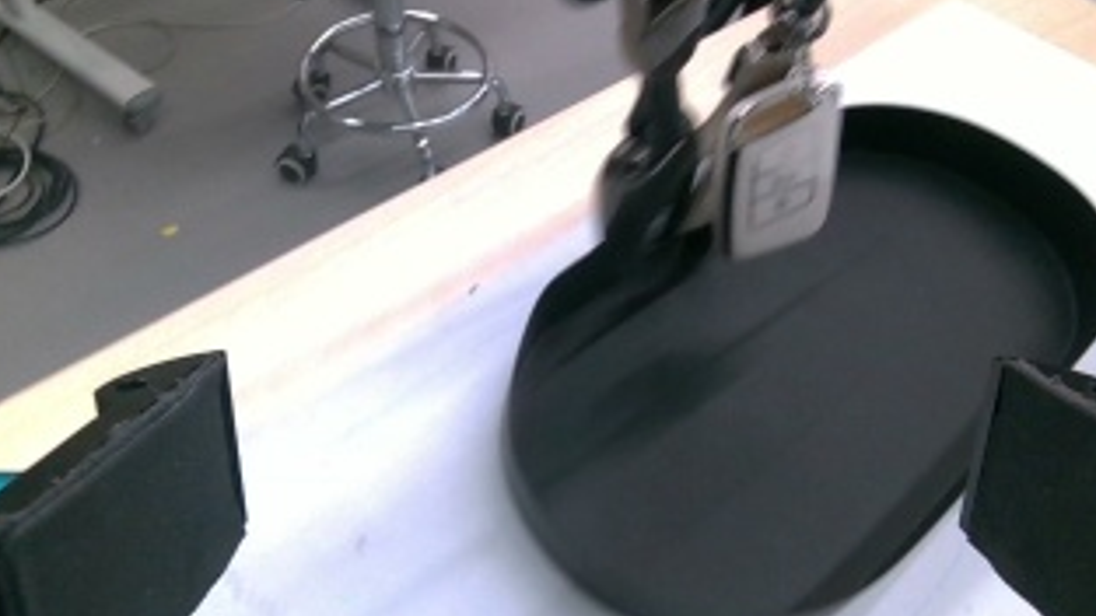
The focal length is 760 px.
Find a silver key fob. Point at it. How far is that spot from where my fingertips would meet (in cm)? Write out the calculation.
Where the fingertips would meet: pixel (590, 393), depth ≈ 11.4 cm
Silver key fob: pixel (779, 141), depth ≈ 22.8 cm
Ahead = object depth - fingertip depth = 22.8 - 11.4 = 11.4 cm
Right of the fingertips ≈ 6.7 cm
Down from the fingertips ≈ -6.8 cm
Distance = √(ahead² + right² + down²) = √(11.4² + 6.7² + (-6.8)²) = 14.9 cm
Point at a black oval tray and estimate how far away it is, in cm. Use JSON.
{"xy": [751, 397], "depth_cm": 30.5}
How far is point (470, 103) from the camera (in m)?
1.304
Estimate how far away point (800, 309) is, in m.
0.332
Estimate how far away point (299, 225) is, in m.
1.209
